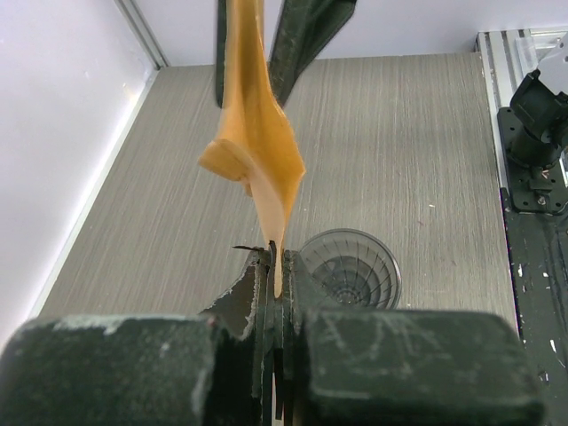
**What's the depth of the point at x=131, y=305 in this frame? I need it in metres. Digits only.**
0.540

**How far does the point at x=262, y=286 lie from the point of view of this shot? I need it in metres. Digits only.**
0.101

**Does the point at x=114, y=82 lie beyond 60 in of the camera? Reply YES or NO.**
NO.

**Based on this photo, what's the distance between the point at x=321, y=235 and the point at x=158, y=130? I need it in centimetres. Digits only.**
52.7

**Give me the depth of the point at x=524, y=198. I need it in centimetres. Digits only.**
49.7

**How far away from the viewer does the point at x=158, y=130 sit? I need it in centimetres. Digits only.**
73.0

